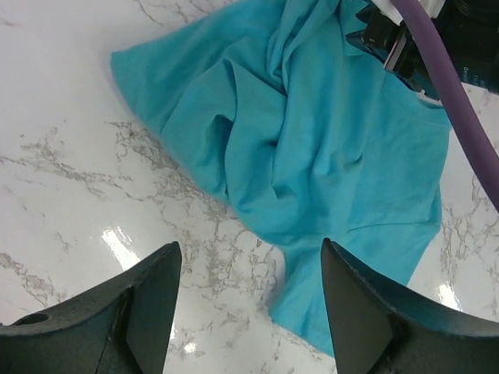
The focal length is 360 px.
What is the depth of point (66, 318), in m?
0.074
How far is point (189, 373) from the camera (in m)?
0.366
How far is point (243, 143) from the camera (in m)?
0.317
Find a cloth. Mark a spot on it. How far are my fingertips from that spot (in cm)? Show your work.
Where the fingertips would meet: at (248, 250), depth ≈ 14.9 cm
Cloth: at (283, 120), depth ≈ 32.7 cm
Ahead = object depth − fingertip depth = 32.7 − 14.9 = 17.8 cm
Right of the fingertips ≈ 2.9 cm
Down from the fingertips ≈ -9.5 cm
Straight-line distance = √(ahead² + right² + down²) = √(17.8² + 2.9² + (-9.5)²) = 20.4 cm
